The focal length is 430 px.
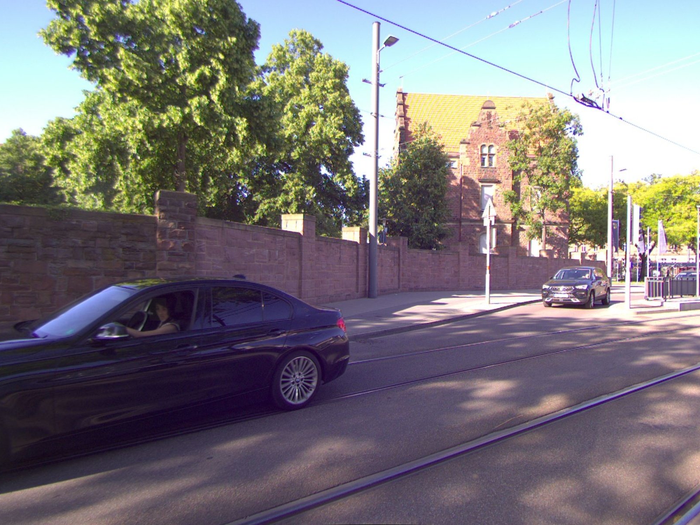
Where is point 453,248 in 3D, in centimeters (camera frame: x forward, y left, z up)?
(2372, -576, 73)

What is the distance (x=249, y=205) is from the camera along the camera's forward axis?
1452 inches

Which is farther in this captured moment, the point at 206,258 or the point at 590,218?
the point at 590,218

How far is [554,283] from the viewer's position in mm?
16445

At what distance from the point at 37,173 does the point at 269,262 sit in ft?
211

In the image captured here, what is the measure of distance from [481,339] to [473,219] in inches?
1402

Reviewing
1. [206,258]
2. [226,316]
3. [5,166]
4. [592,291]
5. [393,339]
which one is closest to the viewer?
[226,316]

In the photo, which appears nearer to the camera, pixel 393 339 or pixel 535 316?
pixel 393 339

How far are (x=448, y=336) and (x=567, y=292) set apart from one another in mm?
9343

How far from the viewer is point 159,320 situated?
13.1ft

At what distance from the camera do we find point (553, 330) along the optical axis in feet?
33.6

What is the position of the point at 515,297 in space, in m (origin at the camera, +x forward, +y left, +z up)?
(18.29, -7.18, -1.48)

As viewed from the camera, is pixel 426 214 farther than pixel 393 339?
Yes

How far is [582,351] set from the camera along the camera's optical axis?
756 centimetres

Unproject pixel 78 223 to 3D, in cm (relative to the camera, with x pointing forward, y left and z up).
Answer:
(843, 507, 70)

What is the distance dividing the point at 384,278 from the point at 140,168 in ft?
39.3

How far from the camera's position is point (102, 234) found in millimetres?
8566

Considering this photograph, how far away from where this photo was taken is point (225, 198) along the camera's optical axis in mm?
37049

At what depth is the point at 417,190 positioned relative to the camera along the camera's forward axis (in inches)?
1013

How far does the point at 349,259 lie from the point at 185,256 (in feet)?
25.7

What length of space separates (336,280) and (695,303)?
49.3ft

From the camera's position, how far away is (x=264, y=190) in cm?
3353

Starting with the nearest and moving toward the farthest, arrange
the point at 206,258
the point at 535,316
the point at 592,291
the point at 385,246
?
1. the point at 206,258
2. the point at 535,316
3. the point at 592,291
4. the point at 385,246
